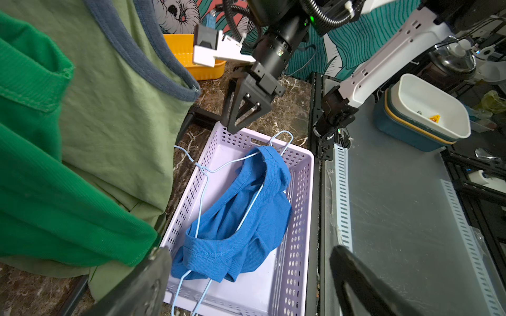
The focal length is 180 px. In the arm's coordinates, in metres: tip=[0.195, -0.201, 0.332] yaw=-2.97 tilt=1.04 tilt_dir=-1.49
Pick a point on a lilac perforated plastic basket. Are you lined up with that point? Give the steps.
Lilac perforated plastic basket: pixel (267, 291)
Where the gripper would land if it went straight down: (227, 268)
Error right in the picture: about 0.086 m
Error up in the picture: about -0.036 m
Picture right, in the arm's axes = (cos(yaw), sin(yaw)) = (cos(-2.97), sin(-2.97)) = (-0.985, -0.171)
Picture up, in the arm's axes = (-sin(yaw), cos(yaw)) = (0.171, -0.985)
Move = error right * picture right + error up * picture up = 0.086 * (-0.985, -0.171) + (-0.036) * (0.171, -0.985) = (-0.091, 0.021) m
Target = tip + move = (0.195, -0.201) + (-0.091, 0.021) = (0.104, -0.180) m
Length of the move = sqrt((-0.091)^2 + 0.021^2) = 0.093 m
Lined up (within 0.02 m)? 0.093 >= 0.02, so no
